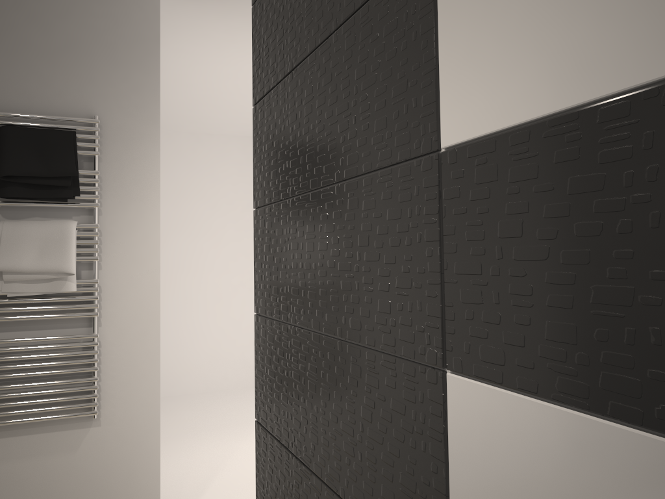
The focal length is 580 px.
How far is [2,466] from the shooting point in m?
2.30

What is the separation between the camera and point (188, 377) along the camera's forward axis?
5522 millimetres

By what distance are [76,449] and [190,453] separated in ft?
4.96

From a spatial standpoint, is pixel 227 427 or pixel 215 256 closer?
pixel 227 427

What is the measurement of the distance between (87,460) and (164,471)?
1181mm

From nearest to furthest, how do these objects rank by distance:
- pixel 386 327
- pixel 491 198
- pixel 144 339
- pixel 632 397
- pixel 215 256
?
pixel 632 397 → pixel 491 198 → pixel 386 327 → pixel 144 339 → pixel 215 256

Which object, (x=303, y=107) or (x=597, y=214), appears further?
(x=303, y=107)

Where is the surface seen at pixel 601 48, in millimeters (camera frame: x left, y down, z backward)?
(-238, -161, -509)

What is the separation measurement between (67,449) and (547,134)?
247 cm

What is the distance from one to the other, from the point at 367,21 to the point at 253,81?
0.69 m

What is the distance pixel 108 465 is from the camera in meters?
2.46

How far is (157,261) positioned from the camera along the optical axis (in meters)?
2.58

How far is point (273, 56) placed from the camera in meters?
1.40

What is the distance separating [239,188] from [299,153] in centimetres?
468

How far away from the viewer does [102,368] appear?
8.10 feet

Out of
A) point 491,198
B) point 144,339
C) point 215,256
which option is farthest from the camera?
point 215,256

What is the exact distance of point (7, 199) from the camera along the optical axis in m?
2.36

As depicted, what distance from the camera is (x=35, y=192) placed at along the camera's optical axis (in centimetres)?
232

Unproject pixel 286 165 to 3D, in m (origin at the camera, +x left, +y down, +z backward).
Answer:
(0.10, -0.15, -1.30)

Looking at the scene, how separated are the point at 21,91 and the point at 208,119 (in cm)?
278

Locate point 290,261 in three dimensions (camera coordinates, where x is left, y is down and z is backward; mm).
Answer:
(93, 68, -1274)

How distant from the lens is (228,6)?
2858mm
